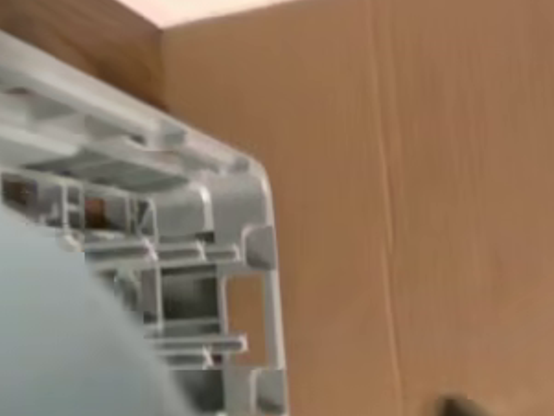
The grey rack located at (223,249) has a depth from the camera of 40.4 centimeters.
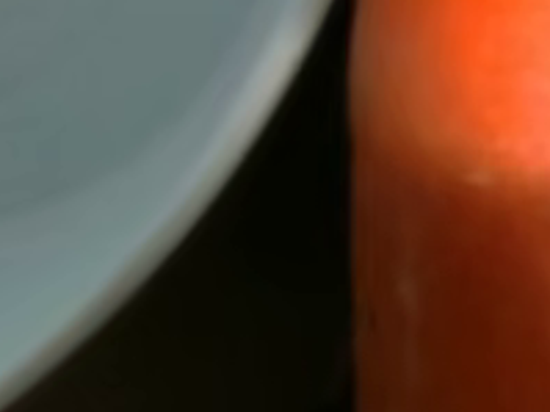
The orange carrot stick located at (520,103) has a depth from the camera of 6.9 centimeters.
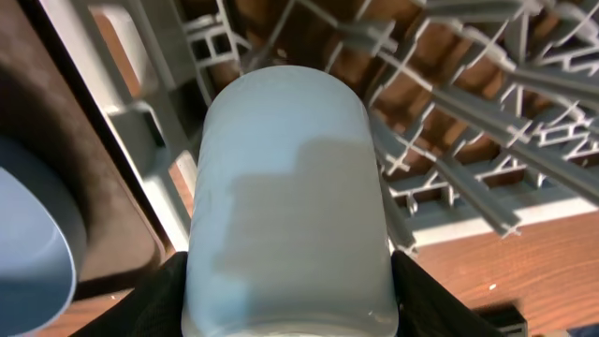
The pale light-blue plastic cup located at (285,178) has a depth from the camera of 8.1 centimeters.
